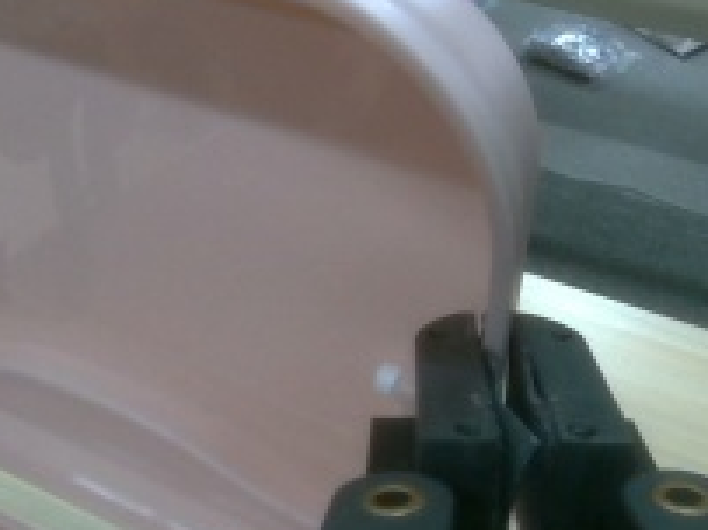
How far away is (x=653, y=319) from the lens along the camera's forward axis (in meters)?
0.450

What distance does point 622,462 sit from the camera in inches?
2.84

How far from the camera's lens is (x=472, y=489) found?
0.247ft

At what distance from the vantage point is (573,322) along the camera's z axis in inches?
17.71

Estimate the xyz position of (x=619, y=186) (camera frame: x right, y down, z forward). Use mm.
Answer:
(591, -174, 1657)

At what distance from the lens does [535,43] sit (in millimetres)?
2105

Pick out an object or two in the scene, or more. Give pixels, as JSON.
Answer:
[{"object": "raised lid", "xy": [116, 235]}]

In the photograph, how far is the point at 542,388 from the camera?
8.5 centimetres

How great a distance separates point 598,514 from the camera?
0.072 metres

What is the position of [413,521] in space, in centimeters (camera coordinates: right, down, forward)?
(0.5, 2.3, 6.5)

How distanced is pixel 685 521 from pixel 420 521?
0.023 metres

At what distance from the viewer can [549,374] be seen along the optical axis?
0.088m

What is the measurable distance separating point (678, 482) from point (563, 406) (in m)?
0.015
